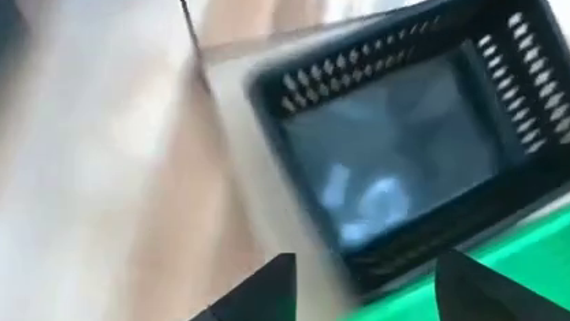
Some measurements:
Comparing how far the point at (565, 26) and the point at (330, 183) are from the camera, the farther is the point at (565, 26).
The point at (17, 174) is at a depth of 28.4 cm.
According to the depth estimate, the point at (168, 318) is 28.0 cm from the camera.
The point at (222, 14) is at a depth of 31.6 cm.
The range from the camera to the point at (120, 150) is 29.4 cm.
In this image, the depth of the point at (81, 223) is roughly 28.4 cm.
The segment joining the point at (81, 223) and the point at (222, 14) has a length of 16.6 cm.
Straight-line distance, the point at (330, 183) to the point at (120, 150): 13.6 cm.
